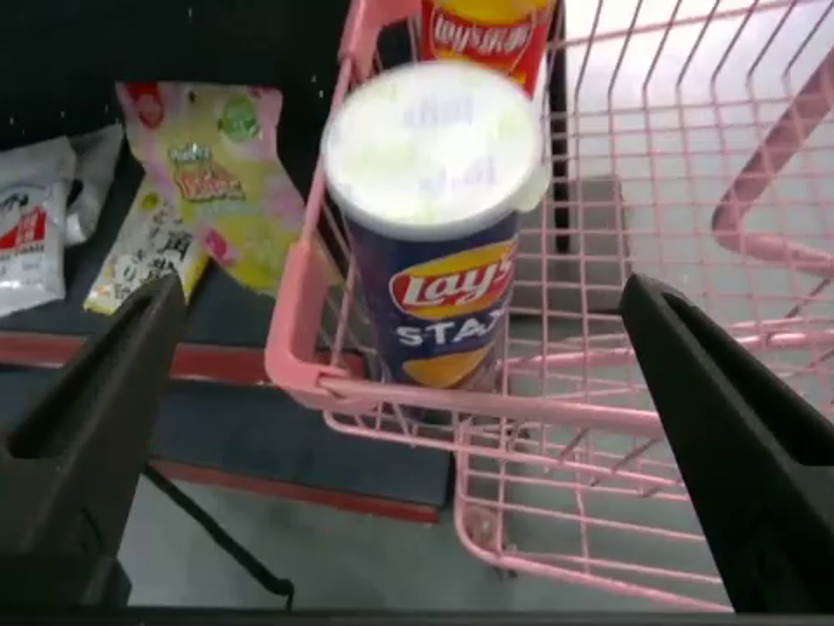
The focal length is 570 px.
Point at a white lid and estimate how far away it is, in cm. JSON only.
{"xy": [433, 136], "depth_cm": 18.3}
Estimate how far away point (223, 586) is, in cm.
96.0
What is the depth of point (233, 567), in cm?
96.7
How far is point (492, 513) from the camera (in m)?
0.804
